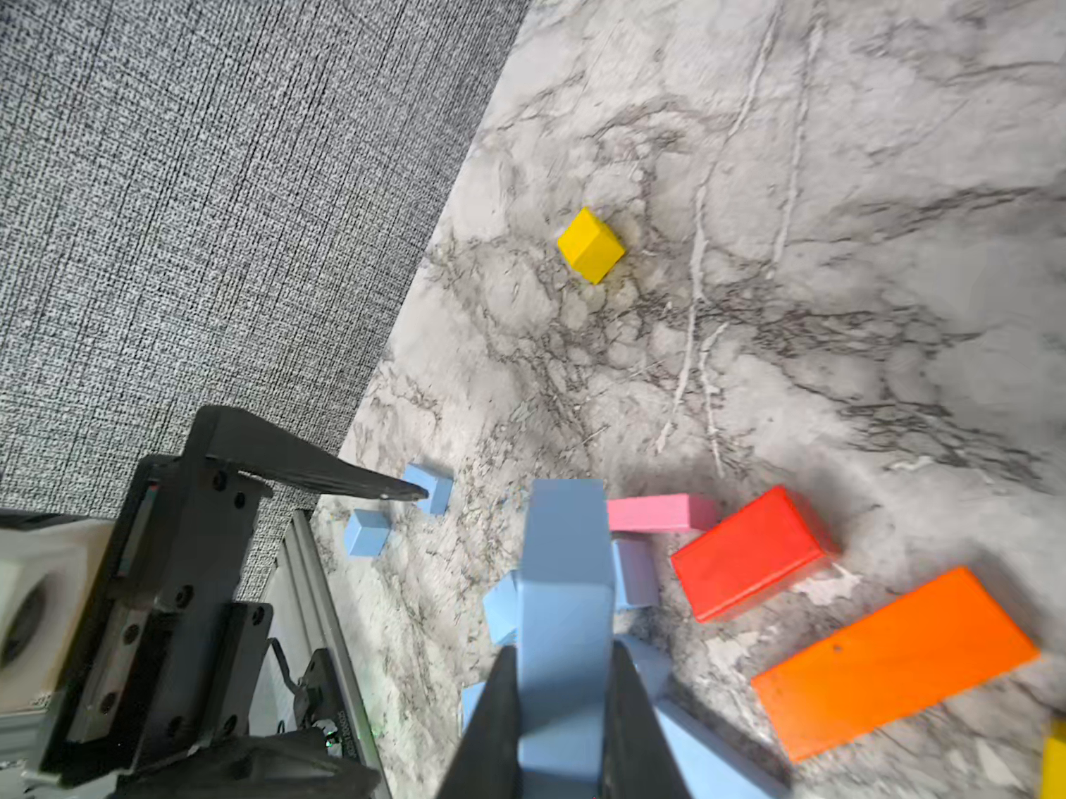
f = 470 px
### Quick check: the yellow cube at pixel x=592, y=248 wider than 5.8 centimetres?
No

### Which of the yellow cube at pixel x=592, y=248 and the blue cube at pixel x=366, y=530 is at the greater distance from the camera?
The blue cube

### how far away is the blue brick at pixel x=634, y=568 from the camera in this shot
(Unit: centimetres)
24.6 centimetres

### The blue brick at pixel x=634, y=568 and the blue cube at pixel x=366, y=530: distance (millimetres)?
312 millimetres

